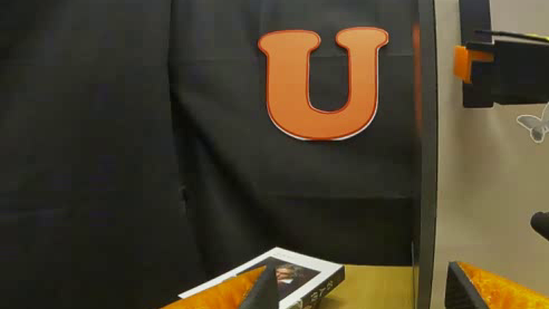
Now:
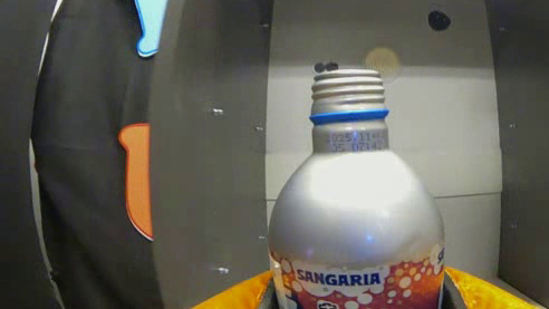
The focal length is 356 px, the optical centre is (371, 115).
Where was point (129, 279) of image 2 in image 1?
[267, 178]
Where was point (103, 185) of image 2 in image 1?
[241, 90]
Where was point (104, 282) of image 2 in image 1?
[236, 182]
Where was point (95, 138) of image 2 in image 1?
[232, 49]
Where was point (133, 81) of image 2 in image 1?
out of view
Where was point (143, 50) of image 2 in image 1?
out of view
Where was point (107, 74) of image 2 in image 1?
out of view
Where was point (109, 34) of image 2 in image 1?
out of view
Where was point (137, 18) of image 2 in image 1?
out of view
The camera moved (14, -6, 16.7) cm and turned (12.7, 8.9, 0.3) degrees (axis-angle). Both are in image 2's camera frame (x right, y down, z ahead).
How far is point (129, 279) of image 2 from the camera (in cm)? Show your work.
Match in image 1: (267, 178)
Lens distortion: too large to triangulate
Depth ≈ 54.7 cm
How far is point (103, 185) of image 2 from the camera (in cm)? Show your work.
Match in image 1: (241, 90)
Lens distortion: too large to triangulate
Depth ≈ 58.5 cm
